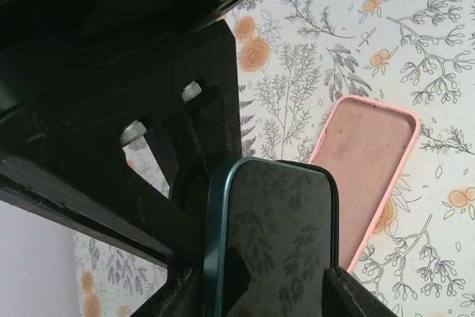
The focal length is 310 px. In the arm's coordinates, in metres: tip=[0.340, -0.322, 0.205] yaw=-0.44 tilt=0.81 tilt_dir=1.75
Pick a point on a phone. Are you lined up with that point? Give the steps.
Phone: at (272, 246)
Going straight down, the gripper lands at: (278, 280)
Gap right in the image ≈ 0.001 m
Gap up in the image ≈ 0.012 m
Image right, in the arm's axes = (cos(yaw), sin(yaw)) = (cos(-0.44), sin(-0.44)) = (0.905, -0.426)
Image up, in the arm's axes = (-sin(yaw), cos(yaw)) = (0.426, 0.905)
Move = gap right × image right + gap up × image up = 0.001 × (0.905, -0.426) + 0.012 × (0.426, 0.905) = (0.006, 0.010) m
Target = tip + move = (0.340, -0.322) + (0.006, 0.010) = (0.346, -0.312) m
Length of the move = √(0.006² + 0.010²) = 0.012 m
Lined up (within 0.02 m)? 0.012 < 0.02, so yes
